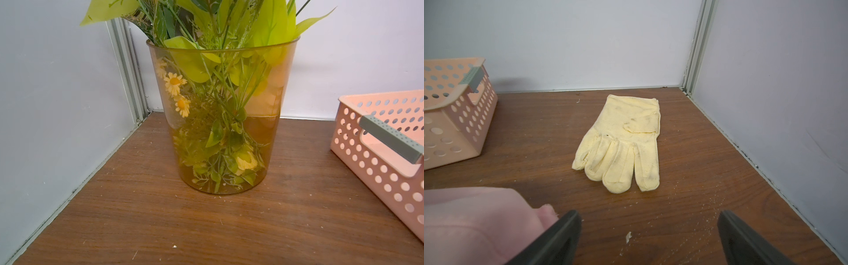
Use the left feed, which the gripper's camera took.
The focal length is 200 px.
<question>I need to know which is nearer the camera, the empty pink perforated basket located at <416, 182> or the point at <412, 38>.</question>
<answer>The empty pink perforated basket located at <416, 182></answer>
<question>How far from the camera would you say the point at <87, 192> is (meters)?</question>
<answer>~0.281 m</answer>
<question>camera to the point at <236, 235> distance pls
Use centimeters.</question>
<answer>~21.0 cm</answer>
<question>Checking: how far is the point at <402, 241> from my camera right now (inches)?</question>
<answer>~7.8 in</answer>
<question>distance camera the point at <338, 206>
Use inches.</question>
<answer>~9.4 in</answer>
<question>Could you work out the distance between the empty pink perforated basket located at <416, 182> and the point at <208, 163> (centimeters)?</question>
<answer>~22.1 cm</answer>
